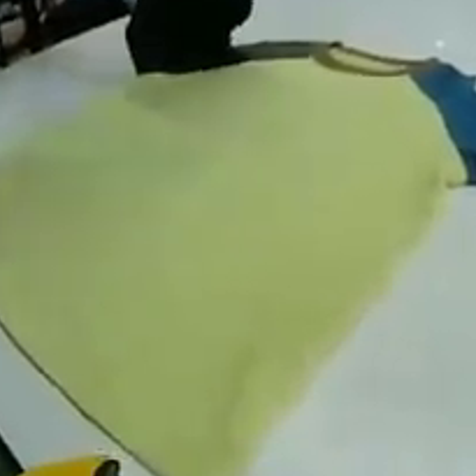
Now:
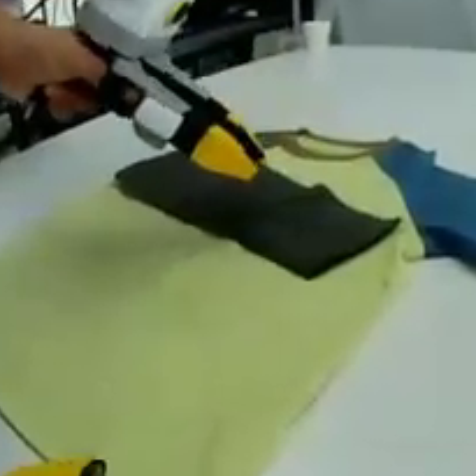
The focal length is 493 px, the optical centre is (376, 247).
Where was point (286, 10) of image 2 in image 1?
out of view
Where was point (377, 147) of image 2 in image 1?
[415, 66]
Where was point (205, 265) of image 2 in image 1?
[233, 178]
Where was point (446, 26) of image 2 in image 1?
out of view
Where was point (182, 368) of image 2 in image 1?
[205, 285]
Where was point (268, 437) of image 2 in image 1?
[298, 366]
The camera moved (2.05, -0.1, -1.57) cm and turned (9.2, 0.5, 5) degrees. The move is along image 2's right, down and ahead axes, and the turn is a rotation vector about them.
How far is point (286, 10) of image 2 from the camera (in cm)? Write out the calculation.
In image 1: out of view, so can't triangulate
Estimated depth ~ 266.6 cm
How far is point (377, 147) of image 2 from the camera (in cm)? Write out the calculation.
In image 1: (415, 66)
Lens distortion: too large to triangulate
Estimated depth ~ 51.6 cm
